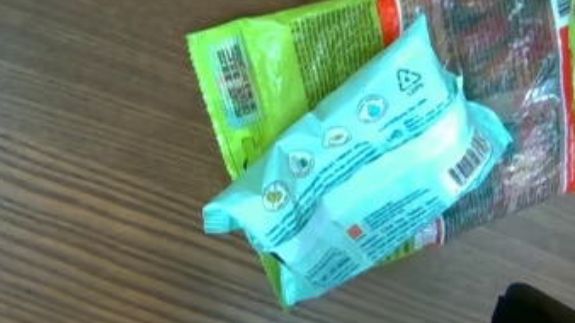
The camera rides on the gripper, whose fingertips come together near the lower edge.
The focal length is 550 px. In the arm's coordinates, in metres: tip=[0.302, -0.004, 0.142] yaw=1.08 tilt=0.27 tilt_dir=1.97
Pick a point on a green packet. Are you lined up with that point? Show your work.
Green packet: pixel (273, 60)
Going straight down, the gripper lands at: (160, 109)
Offset right in the picture ≈ 0.047 m
Offset up in the picture ≈ 0.023 m
Picture right, in the arm's axes = (cos(yaw), sin(yaw)) = (cos(1.08), sin(1.08)) = (0.471, 0.882)
Picture up, in the arm's axes = (-sin(yaw), cos(yaw)) = (-0.882, 0.471)
Move = offset right × picture right + offset up × picture up = 0.047 × (0.471, 0.882) + 0.023 × (-0.882, 0.471) = (0.002, 0.052) m
Target = tip + move = (0.302, -0.004) + (0.002, 0.052) = (0.304, 0.048) m
Length of the move = √(0.002² + 0.052²) = 0.052 m
Lined up (within 0.02 m)? 0.052 ≥ 0.02, so no
